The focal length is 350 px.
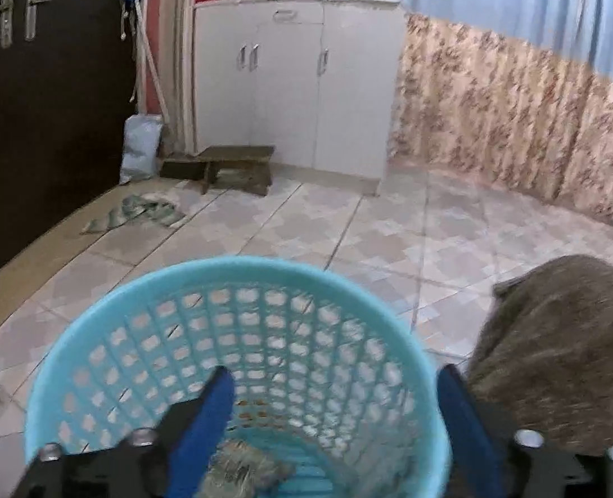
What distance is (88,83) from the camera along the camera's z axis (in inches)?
49.79

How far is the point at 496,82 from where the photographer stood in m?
1.63

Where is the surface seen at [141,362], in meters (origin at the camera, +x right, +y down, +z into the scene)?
(-0.141, 0.092, 0.257)

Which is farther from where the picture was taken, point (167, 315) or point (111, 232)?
point (111, 232)

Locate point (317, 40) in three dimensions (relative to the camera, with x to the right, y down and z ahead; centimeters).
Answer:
(3.1, -90.5, 130.6)

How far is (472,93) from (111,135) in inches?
78.40

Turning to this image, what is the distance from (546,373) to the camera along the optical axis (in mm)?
183

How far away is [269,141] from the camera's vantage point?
1.63m

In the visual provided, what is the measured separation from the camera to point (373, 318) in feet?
0.76

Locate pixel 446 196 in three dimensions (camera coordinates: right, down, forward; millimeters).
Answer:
(732, -289, 1711)

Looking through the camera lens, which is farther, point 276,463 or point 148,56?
point 148,56

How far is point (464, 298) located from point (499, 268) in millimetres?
297

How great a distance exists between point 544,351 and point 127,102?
194.7 centimetres

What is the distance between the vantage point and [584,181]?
5.488 feet

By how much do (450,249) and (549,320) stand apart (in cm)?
109.7

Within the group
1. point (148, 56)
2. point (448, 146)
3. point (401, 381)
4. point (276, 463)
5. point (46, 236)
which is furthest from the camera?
point (448, 146)

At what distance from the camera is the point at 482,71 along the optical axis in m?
1.63

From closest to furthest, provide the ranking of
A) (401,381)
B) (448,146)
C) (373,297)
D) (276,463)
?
1. (401,381)
2. (373,297)
3. (276,463)
4. (448,146)

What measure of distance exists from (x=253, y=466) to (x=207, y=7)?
1.80 metres

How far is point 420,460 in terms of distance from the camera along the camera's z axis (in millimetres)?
143

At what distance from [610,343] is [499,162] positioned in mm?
2014

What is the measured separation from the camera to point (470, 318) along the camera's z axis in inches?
37.59
